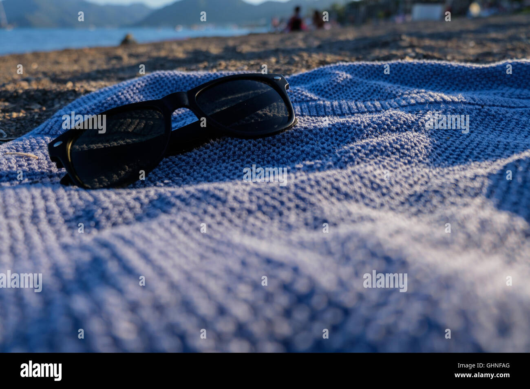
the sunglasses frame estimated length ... 135 millimeters
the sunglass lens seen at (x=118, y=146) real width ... 52 millimeters
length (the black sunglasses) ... 130 millimeters
